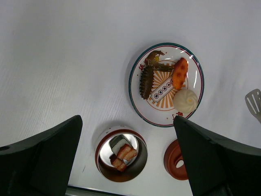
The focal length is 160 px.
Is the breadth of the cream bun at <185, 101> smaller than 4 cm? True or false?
False
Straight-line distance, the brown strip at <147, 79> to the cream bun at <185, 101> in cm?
10.4 cm
